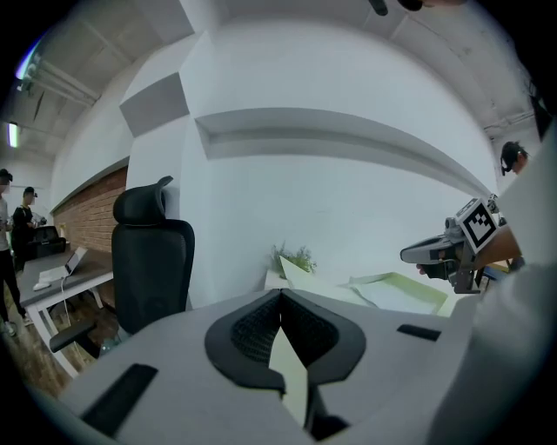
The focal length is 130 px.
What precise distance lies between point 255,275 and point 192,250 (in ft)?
1.292

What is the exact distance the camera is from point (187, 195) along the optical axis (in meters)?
0.471

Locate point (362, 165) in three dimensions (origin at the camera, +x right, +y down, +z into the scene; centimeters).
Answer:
(46.6, -32.1, 62.3)

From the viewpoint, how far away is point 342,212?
0.636 metres

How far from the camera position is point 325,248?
64.5 cm

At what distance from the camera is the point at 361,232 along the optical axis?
0.645 meters

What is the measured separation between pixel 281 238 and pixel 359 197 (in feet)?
1.550

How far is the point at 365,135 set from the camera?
0.583 metres

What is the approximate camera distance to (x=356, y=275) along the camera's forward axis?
25.75 inches

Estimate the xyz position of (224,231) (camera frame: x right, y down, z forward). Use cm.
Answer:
(-27.3, 4.3, 63.0)

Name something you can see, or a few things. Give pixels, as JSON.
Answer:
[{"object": "pale slab", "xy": [396, 291]}]

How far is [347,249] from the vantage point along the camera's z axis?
0.649 m

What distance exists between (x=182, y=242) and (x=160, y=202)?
143 millimetres

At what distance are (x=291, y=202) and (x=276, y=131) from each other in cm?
38.4

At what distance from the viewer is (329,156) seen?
0.618m
